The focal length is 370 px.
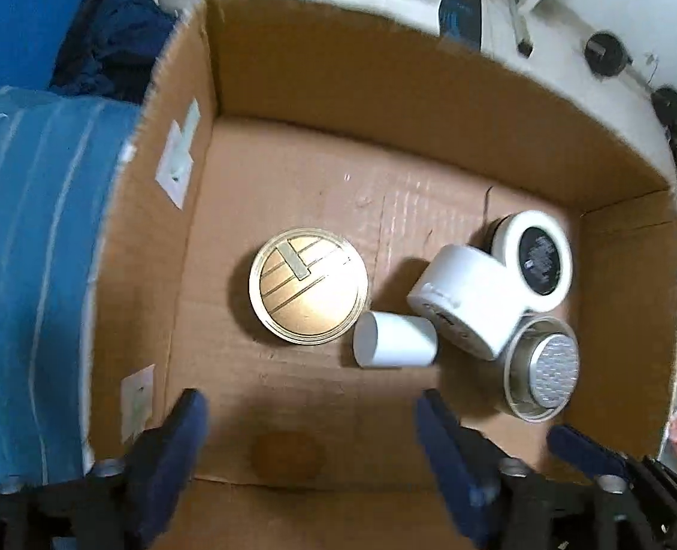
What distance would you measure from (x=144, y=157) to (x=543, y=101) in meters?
0.201

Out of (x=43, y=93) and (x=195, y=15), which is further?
(x=43, y=93)

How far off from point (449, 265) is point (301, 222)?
0.093 m

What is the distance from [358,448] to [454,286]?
4.88 inches

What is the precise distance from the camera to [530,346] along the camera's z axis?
20.1 cm

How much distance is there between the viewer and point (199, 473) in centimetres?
19.9

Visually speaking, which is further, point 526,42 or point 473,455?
point 526,42

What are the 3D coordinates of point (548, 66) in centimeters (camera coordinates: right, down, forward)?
(102.0, -99.8, 133.8)

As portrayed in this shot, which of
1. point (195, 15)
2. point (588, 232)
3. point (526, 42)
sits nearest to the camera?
point (195, 15)

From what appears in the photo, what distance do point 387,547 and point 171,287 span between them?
0.185 m

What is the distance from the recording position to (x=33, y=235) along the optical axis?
0.182m

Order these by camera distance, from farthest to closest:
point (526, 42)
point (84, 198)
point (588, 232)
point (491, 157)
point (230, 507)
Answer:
1. point (526, 42)
2. point (588, 232)
3. point (491, 157)
4. point (84, 198)
5. point (230, 507)

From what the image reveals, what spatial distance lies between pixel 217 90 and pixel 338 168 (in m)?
0.093

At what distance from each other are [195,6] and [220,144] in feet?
0.348

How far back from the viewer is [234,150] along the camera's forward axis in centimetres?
22.1

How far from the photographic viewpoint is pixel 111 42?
0.427 metres

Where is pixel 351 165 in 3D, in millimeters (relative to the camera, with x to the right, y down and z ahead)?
(9, -73, 239)

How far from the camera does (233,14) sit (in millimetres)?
133

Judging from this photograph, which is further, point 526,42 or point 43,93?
point 526,42

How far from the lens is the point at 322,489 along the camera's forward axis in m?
0.218

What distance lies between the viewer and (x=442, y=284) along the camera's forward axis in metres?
0.199

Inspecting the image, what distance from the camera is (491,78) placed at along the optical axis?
16.0 cm

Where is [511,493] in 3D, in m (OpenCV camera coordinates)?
(0.042, 0.050, 0.068)
